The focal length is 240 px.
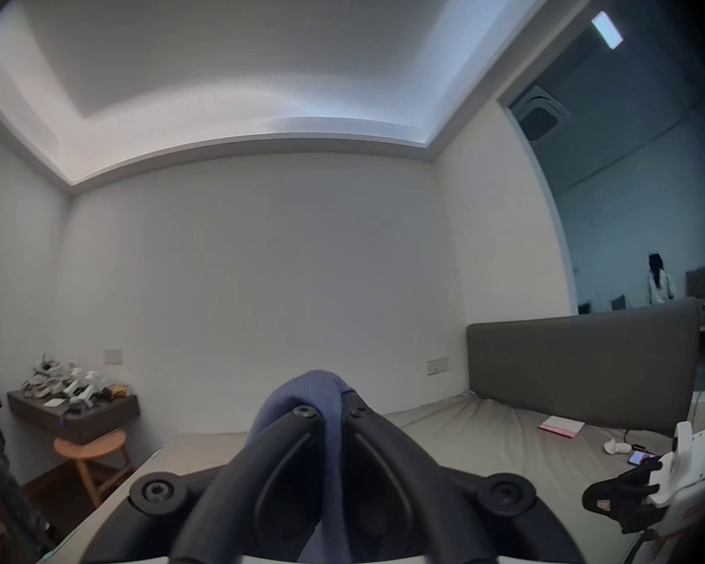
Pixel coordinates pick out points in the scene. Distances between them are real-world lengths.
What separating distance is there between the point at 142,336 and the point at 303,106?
6.585ft

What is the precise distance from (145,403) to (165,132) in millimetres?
1968

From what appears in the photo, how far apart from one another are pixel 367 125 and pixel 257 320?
164.3cm

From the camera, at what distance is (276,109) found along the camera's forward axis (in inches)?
57.11

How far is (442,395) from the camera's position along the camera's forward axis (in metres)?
1.484

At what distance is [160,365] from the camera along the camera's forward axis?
1.082 metres

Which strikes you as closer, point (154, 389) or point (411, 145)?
point (154, 389)

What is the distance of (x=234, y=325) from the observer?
1.255 meters

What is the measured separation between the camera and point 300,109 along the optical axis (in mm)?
1515

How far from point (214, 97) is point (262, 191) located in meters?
0.931

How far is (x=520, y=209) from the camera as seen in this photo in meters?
1.110

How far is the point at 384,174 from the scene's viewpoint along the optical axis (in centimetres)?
170.5

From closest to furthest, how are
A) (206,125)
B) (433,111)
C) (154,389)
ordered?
1. (154,389)
2. (206,125)
3. (433,111)

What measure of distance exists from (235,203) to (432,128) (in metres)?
1.597

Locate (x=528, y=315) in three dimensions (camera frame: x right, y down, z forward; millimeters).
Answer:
(990, 176, 1105)

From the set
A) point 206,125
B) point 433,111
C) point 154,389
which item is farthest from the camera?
point 433,111

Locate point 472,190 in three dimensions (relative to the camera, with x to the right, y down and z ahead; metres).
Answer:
(0.842, -0.637, 1.476)

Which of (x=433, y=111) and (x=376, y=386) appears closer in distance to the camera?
(x=376, y=386)

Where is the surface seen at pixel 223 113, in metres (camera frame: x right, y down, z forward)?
(-0.927, -1.278, 1.323)

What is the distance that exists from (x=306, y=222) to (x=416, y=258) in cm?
78.0

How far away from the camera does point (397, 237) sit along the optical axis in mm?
1619

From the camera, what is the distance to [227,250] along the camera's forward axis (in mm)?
1324

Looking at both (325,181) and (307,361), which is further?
(325,181)
